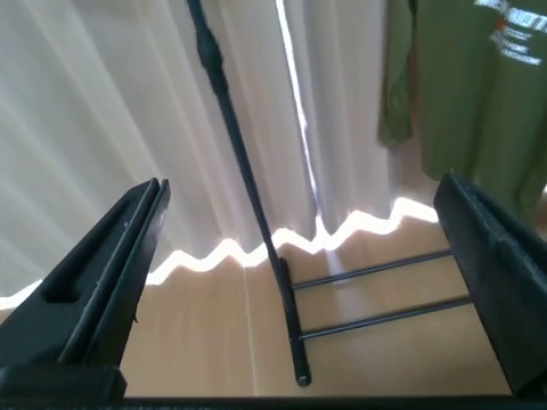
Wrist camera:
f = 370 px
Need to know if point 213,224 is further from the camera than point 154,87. yes
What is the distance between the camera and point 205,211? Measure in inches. 39.6
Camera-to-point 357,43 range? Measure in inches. 28.8
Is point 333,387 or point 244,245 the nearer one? point 333,387
